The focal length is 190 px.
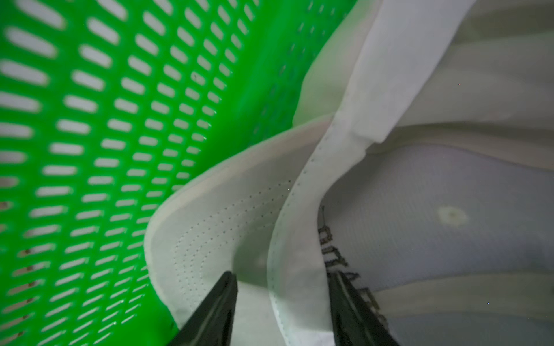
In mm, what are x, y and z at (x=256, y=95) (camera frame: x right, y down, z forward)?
(-13, -42, 115)

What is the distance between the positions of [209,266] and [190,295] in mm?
25

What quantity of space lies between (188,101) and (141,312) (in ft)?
0.440

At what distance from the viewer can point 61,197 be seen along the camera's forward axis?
0.228 feet

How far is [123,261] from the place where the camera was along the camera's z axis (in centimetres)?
10.3

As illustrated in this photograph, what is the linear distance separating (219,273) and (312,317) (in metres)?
0.051

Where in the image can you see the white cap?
[420,74]

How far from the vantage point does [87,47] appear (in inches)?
2.30

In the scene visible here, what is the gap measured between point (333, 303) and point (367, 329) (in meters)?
0.021

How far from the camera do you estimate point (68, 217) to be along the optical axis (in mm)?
74

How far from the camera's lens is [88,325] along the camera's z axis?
0.102 m

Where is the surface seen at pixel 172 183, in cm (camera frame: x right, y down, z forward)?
(-5.8, 0.6, 10.6)

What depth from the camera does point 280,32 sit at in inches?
4.29

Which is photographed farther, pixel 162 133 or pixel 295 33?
pixel 295 33

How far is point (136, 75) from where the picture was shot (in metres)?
0.072

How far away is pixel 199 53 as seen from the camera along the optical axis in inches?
3.44

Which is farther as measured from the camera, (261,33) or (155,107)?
(261,33)
